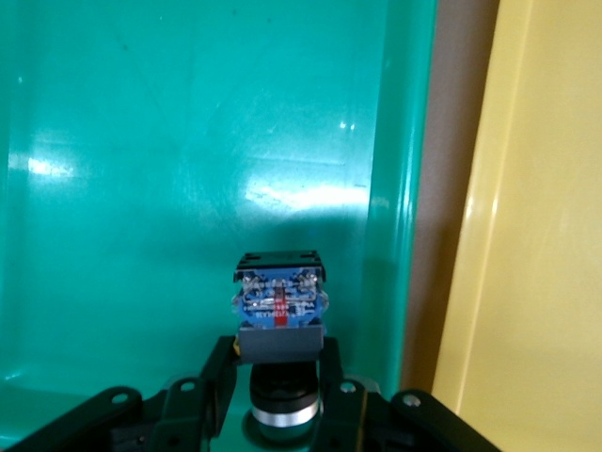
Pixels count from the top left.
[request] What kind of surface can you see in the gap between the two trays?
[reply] A plain brown surface shows between the trays.
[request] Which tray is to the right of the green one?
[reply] The yellow tray.
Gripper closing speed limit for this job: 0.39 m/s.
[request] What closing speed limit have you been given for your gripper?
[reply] 0.39 m/s.
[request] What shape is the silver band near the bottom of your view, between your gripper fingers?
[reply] It is a curved, ring-like band.
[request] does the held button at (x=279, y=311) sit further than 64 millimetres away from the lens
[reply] yes
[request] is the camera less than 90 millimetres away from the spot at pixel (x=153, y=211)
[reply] no
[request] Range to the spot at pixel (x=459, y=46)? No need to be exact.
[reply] 193 millimetres
